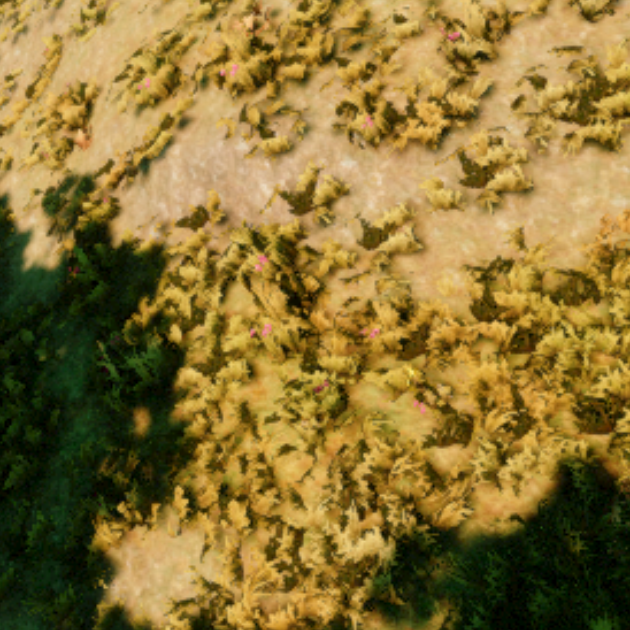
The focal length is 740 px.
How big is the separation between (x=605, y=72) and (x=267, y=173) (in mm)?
2947

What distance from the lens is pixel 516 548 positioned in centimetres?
503

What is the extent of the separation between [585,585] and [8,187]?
7559mm

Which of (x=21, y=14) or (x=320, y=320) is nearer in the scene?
(x=320, y=320)

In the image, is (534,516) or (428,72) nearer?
(534,516)

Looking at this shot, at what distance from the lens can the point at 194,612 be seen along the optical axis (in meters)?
5.38

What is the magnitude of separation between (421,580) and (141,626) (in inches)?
79.1

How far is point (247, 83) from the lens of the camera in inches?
286

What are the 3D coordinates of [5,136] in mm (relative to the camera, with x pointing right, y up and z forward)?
(-4352, 2512, 9556)

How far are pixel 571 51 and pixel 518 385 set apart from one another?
299 cm

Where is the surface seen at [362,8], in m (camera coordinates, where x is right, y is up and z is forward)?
(0.45, 3.10, 7.23)

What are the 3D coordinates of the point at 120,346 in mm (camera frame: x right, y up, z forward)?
(-1775, -258, 6522)

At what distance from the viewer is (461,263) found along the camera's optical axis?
6.15 m

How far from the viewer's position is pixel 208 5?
26.4 feet

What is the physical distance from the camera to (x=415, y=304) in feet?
20.0

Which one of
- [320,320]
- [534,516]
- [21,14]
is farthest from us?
[21,14]

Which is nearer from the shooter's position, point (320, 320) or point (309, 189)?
point (320, 320)

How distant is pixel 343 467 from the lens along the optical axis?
18.3 ft

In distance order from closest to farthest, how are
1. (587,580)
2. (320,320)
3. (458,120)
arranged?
(587,580) < (320,320) < (458,120)

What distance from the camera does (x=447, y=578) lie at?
16.5 feet

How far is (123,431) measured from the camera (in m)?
6.30

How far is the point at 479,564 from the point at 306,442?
4.50ft

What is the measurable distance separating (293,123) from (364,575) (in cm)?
408
